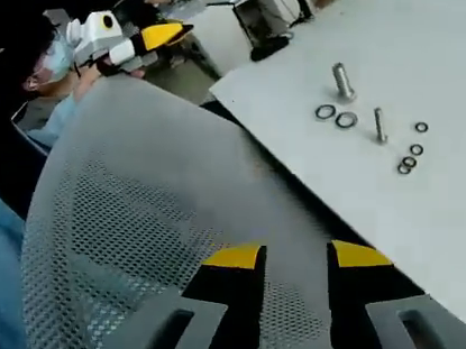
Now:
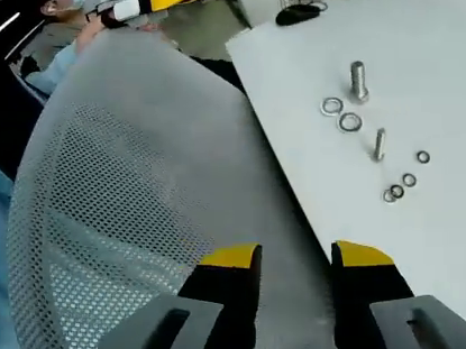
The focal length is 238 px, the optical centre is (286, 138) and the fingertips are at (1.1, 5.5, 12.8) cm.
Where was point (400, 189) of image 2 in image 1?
[411, 159]
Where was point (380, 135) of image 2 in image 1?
[377, 115]
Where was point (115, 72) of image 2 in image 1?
[117, 116]
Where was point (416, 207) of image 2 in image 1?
[428, 174]
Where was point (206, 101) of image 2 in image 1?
[206, 132]
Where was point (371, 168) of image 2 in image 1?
[377, 151]
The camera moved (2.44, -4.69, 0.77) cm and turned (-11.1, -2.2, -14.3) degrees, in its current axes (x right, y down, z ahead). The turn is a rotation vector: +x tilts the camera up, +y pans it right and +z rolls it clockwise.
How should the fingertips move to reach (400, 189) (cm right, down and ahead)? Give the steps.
In image 1: (411, 159)
Lens distortion: large, but it mostly cancels out here
Without the rotation = (411, 159) rotated by (11.1, 2.2, 14.3) degrees = (418, 145)
Shift in y = 145 - 189 = -44 px
Pixels from centre = 145 - 138 = 7 px
Depth = (focal length × move down - pixels from centre × move ahead) / shift = (238 × (-4.69) - 7 × 0.77) / (-44) = (-1116.22 - 5.39) / (-44) = -1121.61 / (-44) = 25.5 cm
Right of the camera ≈ 13.5 cm
Down from the camera ≈ 6.2 cm
Offset = (right, down, depth) - fingertips = (13.5, 6.2, 25.5) - (1.1, 5.5, 12.8) = (12.4, 0.7, 12.7) cm
Would closing now pinch that exact spot? no
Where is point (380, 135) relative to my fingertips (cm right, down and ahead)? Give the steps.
In image 1: (377, 115)
Lens distortion: small
Without the rotation = (377, 115) rotated by (11.1, 2.2, 14.3) degrees = (399, 93)
Shift in y = 93 - 135 = -42 px
Pixels from centre = 93 - 138 = -45 px
Depth = (focal length × move down - pixels from centre × move ahead) / shift = (238 × (-4.69) - (-45) × 0.77) / (-42) = (-1116.22 - (-34.65)) / (-42) = -1081.57 / (-42) = 25.8 cm
Right of the camera ≈ 10.7 cm
Down from the camera ≈ -0.3 cm
Offset = (right, down, depth) - fingertips = (10.7, -0.3, 25.8) - (1.1, 5.5, 12.8) = (9.6, -5.8, 13.0) cm
Would closing now pinch that exact spot? no
